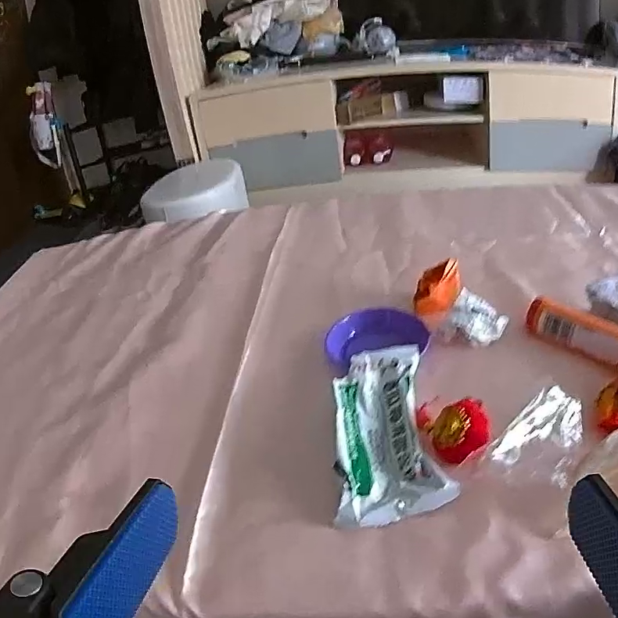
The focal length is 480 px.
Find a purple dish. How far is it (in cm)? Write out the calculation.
Location: (376, 333)
Edges: (323, 351), (421, 320)
Size in pixels = √((421 − 323)² + (351 − 320)²) = 103 px
True size ≈ 7.8 cm
Depth = focal length × true size ÷ size in pixels = 480 × 7.8 ÷ 103 = 36.3 cm
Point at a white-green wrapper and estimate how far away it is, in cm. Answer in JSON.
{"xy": [384, 445], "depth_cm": 27.3}
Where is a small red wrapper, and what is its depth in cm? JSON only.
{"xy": [458, 429], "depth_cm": 26.3}
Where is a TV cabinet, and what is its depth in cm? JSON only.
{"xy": [406, 124], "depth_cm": 160.7}
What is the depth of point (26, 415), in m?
0.332
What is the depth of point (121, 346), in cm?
39.6
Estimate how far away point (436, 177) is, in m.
1.598
